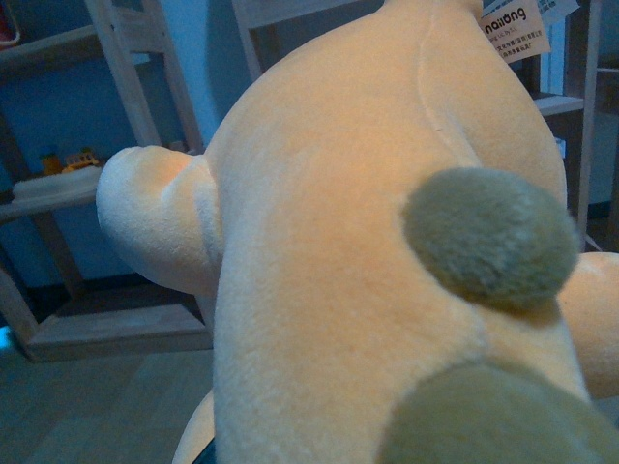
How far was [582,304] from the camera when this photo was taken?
98 millimetres

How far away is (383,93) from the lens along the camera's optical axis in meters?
0.084

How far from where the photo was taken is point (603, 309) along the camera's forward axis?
0.096m

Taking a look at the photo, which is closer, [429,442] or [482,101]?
[429,442]

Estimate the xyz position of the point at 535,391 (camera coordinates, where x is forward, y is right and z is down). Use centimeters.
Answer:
(5.0, 2.9, 2.0)

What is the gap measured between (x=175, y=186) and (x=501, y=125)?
92 mm

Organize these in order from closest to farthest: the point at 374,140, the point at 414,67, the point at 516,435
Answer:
the point at 516,435 < the point at 374,140 < the point at 414,67

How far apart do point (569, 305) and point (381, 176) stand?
0.070 meters

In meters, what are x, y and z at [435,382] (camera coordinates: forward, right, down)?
(0.051, 0.017, 0.020)

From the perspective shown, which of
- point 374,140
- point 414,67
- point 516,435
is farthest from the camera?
point 414,67

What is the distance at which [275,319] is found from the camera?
6.3 centimetres

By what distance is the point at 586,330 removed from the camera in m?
0.097

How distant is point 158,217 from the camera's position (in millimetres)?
111

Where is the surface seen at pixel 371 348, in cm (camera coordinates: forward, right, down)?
(5.6, 0.9, 1.6)

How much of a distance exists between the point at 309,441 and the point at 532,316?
1.44 inches

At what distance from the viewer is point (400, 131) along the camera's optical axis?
0.236ft

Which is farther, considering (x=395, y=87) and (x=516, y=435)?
(x=395, y=87)

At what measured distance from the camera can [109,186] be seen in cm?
12.0

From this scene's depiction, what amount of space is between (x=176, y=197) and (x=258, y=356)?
0.064m

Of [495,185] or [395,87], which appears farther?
[395,87]

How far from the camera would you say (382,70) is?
0.304ft

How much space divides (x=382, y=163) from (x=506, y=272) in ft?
0.089

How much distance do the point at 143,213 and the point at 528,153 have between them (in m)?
0.111
